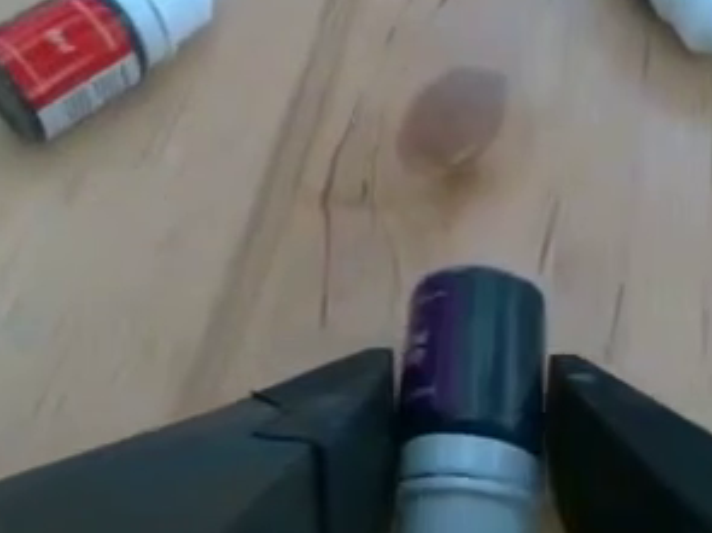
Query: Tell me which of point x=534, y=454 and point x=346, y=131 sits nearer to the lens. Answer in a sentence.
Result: Point x=534, y=454 sits closer.
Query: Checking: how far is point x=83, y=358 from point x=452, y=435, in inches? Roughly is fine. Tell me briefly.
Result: 2 inches or so.
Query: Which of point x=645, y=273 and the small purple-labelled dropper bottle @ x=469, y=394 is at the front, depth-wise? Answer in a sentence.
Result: The small purple-labelled dropper bottle @ x=469, y=394 sits closer.
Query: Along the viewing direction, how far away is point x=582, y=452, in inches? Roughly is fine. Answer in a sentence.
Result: Point x=582, y=452 sits about 3 inches away.
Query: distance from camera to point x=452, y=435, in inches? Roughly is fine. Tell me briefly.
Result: Around 4 inches.
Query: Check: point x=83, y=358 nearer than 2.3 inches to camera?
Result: No.
